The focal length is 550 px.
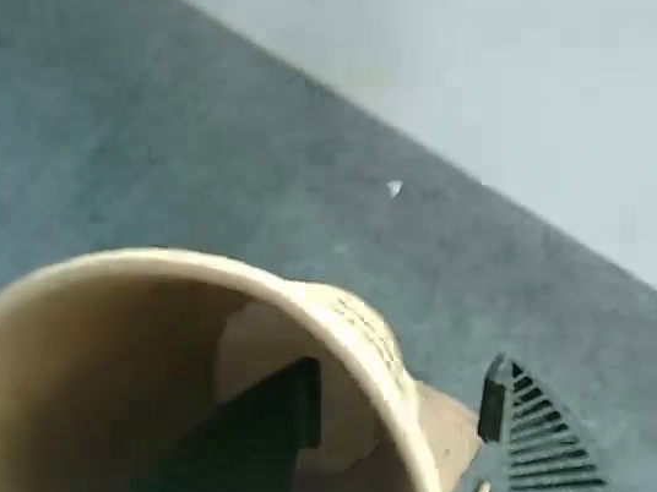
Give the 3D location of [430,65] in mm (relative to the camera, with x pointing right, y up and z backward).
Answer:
(72, 127, -389)

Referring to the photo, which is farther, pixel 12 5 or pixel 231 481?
pixel 12 5

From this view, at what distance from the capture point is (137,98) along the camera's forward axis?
39.9 cm

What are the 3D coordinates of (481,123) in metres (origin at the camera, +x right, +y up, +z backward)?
(0.110, 0.089, -0.397)

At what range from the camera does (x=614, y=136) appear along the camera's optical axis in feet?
1.154

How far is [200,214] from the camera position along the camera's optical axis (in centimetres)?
36.3

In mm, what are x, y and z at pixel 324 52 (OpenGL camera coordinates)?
(-3, 148, -428)

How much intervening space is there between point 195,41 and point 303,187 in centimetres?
15.0

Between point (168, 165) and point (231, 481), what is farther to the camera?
point (168, 165)

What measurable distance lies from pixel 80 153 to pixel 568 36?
310 millimetres

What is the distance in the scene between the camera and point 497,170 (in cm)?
41.7

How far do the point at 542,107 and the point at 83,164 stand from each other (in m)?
0.301

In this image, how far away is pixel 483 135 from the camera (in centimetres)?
40.4

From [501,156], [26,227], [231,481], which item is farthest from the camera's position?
[501,156]

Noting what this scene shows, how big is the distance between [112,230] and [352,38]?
216 mm

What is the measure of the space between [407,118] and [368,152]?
43 mm

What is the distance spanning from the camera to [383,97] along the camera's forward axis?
0.426 meters

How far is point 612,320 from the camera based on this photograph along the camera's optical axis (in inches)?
15.20

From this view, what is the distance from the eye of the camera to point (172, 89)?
1.338 ft

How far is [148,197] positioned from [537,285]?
10.70 inches

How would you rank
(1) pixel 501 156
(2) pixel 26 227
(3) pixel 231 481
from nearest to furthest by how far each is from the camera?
(3) pixel 231 481 < (2) pixel 26 227 < (1) pixel 501 156

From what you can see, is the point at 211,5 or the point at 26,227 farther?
the point at 211,5

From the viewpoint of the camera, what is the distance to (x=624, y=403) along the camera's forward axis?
35.5 cm
